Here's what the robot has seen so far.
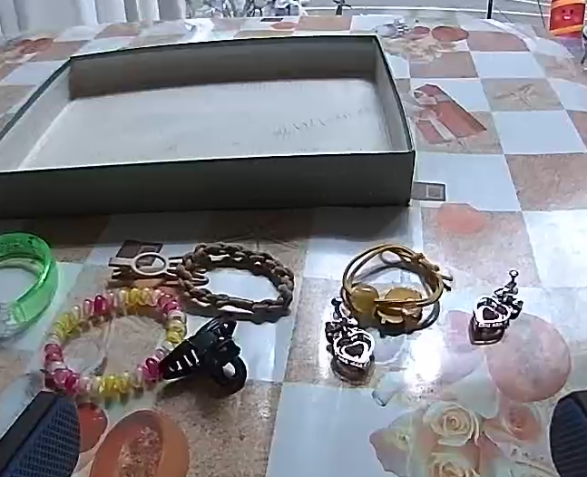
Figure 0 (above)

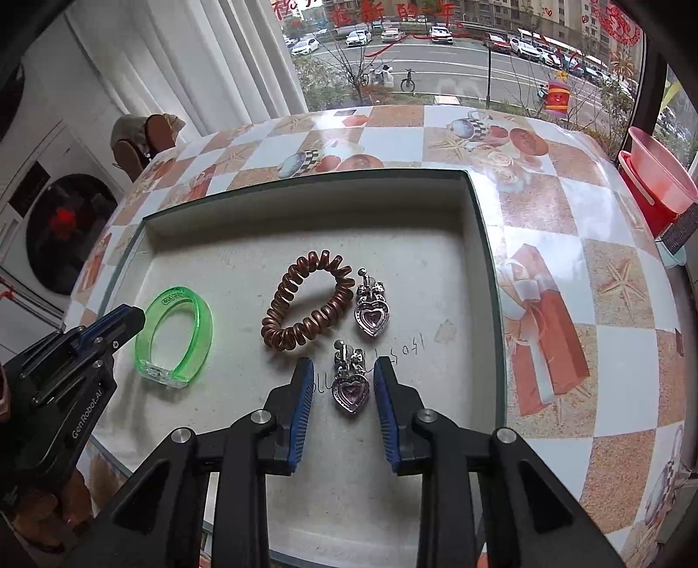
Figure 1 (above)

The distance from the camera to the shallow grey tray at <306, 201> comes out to 6.8 in.
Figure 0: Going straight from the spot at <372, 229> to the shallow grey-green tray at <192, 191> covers 4.2 in.
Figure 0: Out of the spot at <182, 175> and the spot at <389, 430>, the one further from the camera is the spot at <182, 175>.
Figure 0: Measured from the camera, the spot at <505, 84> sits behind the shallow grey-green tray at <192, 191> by 4.8 in.
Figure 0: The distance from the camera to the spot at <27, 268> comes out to 11.9 in.
